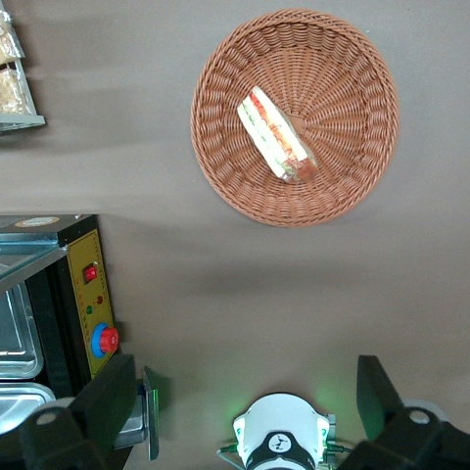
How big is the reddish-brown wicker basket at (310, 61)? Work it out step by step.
True span ≈ 29.2 cm
Edges: (246, 215), (342, 22)
Span in the image = √((342 − 246)² + (215 − 22)²) = 216 px
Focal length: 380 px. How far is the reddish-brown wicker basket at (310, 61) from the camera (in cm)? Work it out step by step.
Depth = focal length × true span ÷ span in the image = 380 × 29.2 ÷ 216 = 51.4 cm
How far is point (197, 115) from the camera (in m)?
0.534
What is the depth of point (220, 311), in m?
0.687
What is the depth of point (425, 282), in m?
0.657
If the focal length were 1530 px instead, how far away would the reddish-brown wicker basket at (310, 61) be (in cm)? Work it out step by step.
Depth = focal length × true span ÷ span in the image = 1530 × 29.2 ÷ 216 = 206.8 cm
